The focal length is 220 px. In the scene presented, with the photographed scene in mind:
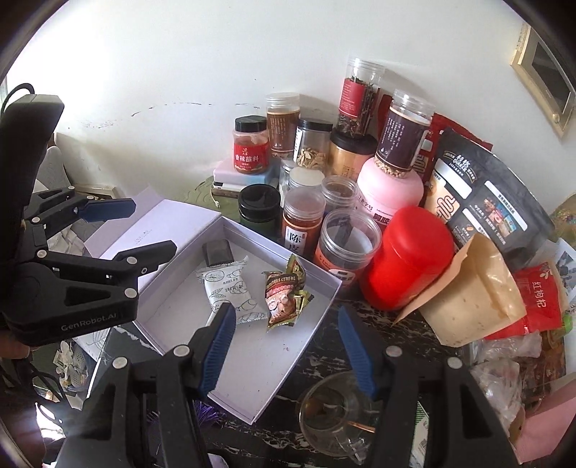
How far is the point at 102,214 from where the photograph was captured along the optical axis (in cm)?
13.6

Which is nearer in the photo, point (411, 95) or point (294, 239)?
point (411, 95)

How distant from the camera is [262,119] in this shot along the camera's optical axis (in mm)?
358

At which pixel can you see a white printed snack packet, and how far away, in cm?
(230,288), 28.7 cm

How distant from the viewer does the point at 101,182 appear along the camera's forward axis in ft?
2.040

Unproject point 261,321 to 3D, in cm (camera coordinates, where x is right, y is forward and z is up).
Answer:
(-3.4, 30.7, -10.5)

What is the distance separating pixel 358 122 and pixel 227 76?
264 mm

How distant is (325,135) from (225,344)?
13.66 inches

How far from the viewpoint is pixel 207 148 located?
461mm

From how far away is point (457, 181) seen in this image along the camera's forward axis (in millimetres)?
242

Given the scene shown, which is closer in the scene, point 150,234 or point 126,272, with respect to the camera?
point 126,272

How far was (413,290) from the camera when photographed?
0.269m

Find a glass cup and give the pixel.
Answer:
(334, 414)

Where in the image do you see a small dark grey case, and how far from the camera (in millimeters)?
(217, 250), 340 millimeters

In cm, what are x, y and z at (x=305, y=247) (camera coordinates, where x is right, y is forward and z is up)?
(3.2, 34.5, 0.2)

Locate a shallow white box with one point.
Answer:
(325, 298)

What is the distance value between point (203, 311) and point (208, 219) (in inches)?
5.83

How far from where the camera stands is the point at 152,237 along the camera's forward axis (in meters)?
0.342

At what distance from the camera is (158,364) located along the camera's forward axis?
0.065 meters

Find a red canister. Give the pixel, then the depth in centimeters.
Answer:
[410, 255], 23.5 centimeters

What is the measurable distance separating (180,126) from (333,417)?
24.70 inches
